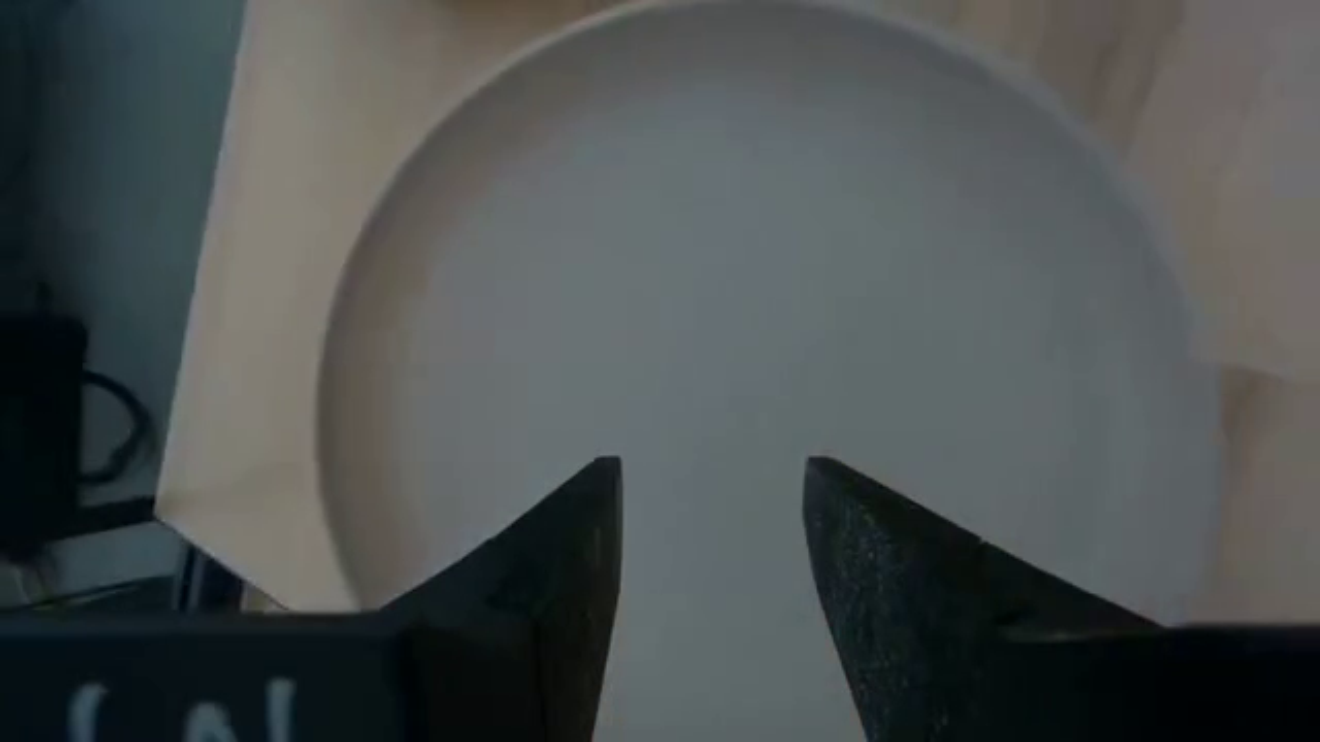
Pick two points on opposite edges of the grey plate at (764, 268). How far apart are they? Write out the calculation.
Physical size ≈ 22.9 cm
Edge pixels: (322, 370), (1209, 370)
Size in the image = 1209 - 322 = 887 px
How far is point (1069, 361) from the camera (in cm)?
16.3
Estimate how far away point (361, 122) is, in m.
0.197
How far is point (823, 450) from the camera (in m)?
0.187
